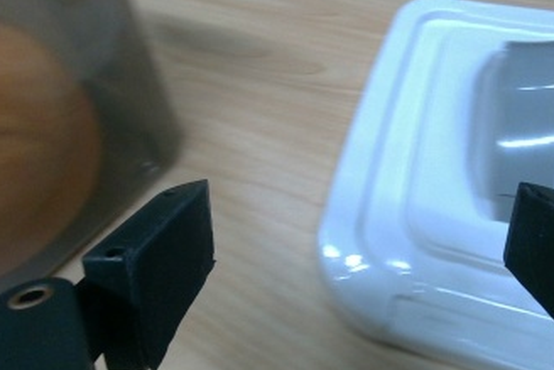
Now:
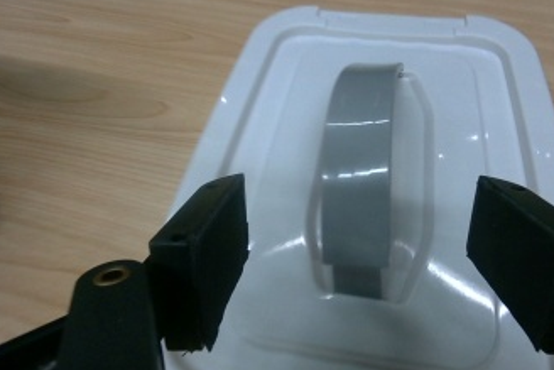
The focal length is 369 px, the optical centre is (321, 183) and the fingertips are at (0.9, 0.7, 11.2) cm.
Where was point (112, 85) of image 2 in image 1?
[272, 46]
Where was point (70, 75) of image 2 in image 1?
[235, 35]
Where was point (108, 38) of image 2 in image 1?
[264, 8]
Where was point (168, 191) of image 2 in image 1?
[334, 133]
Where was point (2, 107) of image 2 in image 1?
[183, 56]
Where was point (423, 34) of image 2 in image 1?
out of view
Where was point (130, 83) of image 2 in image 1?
[288, 46]
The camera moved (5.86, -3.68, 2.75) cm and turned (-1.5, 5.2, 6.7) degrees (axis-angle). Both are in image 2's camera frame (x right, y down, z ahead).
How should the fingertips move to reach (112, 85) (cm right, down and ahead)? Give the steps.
Same point in image 1: (272, 46)
Lens distortion: small
Corrected for the turn = (272, 46) rotated by (1.5, -5.2, -6.7) degrees = (220, 41)
Parallax in x = 220 - 112 = 108 px
Pixels from centre = 220 - 321 = -101 px
Depth = (focal length * move right - pixels from centre * move ahead) / parallax = (369 * 5.86 - (-101) * 2.75) / 108 = (2162.34 - (-277.75)) / 108 = 2440.09 / 108 = 22.6 cm
Right of the camera ≈ -13.0 cm
Down from the camera ≈ -6.1 cm
From the fingertips = (right, down, depth) - fingertips = (-13.0, -6.1, 22.6) - (0.9, 0.7, 11.2) = (-13.9, -6.8, 11.4) cm
If I closed now, would that point be between the fingertips? no
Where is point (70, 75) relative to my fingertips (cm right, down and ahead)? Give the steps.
Same point in image 1: (235, 35)
Lens distortion: small
Corrected for the turn = (235, 35) rotated by (1.5, -5.2, -6.7) degrees = (180, 33)
Parallax in x = 180 - 70 = 110 px
Pixels from centre = 180 - 321 = -141 px
Depth = (focal length * move right - pixels from centre * move ahead) / parallax = (369 * 5.86 - (-141) * 2.75) / 110 = (2162.34 - (-387.75)) / 110 = 2550.09 / 110 = 23.2 cm
Right of the camera ≈ -16.0 cm
Down from the camera ≈ -6.9 cm
From the fingertips = (right, down, depth) - fingertips = (-16.0, -6.9, 23.2) - (0.9, 0.7, 11.2) = (-16.9, -7.6, 12.0) cm
If I closed now, would that point be between the fingertips? no
